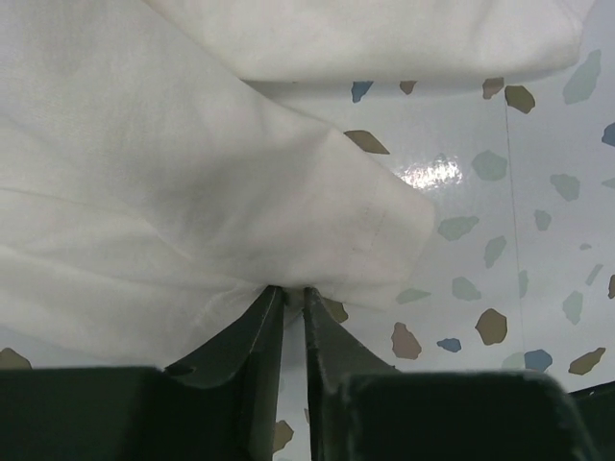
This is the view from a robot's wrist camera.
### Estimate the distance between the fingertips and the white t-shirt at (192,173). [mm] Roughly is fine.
Approximately 62 millimeters

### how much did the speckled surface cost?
i can't tell what it cost from a photo.

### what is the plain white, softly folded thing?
it's a piece of fabric, possibly a garment like a t-shirt.

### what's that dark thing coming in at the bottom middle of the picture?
it's the black gripper, with its two fingertips pointing up into the view.

